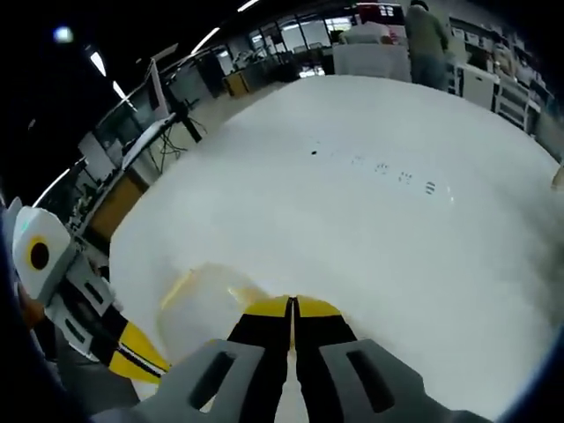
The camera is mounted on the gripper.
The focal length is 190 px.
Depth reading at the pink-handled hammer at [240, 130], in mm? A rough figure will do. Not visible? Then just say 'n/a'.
n/a
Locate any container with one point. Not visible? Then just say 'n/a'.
[207, 295]
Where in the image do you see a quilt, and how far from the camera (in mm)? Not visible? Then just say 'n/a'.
n/a
